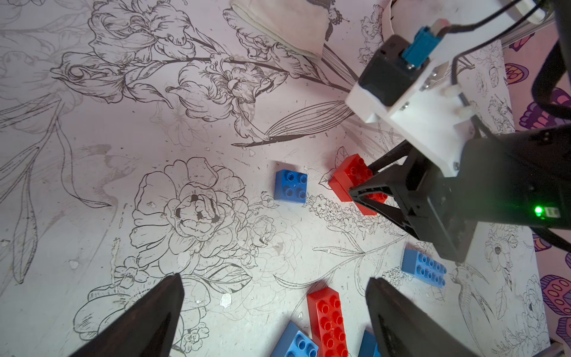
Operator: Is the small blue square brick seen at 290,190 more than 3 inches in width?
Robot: no
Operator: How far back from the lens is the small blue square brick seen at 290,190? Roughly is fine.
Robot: 0.22 meters
